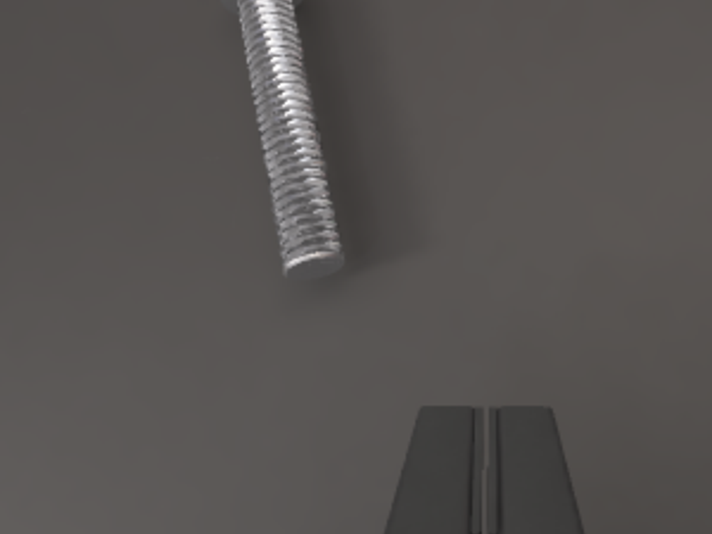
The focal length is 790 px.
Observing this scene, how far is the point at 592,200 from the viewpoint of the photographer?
0.152 m

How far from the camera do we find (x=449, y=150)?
0.537 feet

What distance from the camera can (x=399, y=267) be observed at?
16.0cm

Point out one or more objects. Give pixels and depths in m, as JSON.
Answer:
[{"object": "bolt", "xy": [283, 103], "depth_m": 0.161}]

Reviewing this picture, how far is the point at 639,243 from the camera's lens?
0.481 feet

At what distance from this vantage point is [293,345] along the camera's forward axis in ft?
0.529

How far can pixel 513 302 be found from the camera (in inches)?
5.94

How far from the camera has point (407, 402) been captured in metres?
0.152
